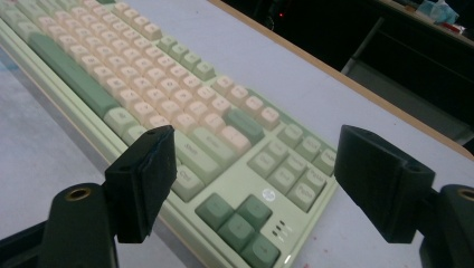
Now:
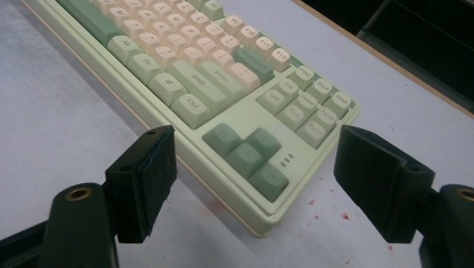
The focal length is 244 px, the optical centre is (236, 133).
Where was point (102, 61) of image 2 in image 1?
[98, 135]
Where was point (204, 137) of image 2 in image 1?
[196, 211]
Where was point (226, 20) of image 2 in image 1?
[217, 81]
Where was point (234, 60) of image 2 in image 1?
[225, 124]
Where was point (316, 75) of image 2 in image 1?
[305, 131]
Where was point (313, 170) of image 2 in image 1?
[305, 236]
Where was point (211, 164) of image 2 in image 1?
[204, 240]
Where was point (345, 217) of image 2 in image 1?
out of view
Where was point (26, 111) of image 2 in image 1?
[23, 191]
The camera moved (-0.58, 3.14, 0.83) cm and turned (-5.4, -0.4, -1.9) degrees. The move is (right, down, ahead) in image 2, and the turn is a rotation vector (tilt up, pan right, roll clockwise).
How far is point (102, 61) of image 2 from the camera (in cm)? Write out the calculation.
Match in image 1: (98, 135)
Lens distortion: small
With the camera's turn undone = (98, 135) rotated by (5.4, 0.4, 1.9) degrees = (100, 107)
Disparity in y = 107 - 61 = 46 px
Pixels from centre = 107 - 133 = -26 px
Depth = (focal length * move down - pixels from centre * move ahead) / disparity = (244 * 3.14 - (-26) * 0.83) / 46 = (766.16 - (-21.58)) / 46 = 787.74 / 46 = 17.1 cm
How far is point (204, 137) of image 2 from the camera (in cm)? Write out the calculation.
Match in image 1: (196, 211)
Lens distortion: small
With the camera's turn undone = (196, 211) rotated by (5.4, 0.4, 1.9) degrees = (197, 185)
Disparity in y = 185 - 137 = 48 px
Pixels from centre = 185 - 133 = 52 px
Depth = (focal length * move down - pixels from centre * move ahead) / disparity = (244 * 3.14 - 52 * 0.83) / 48 = (766.16 - 43.16) / 48 = 723 / 48 = 15.1 cm
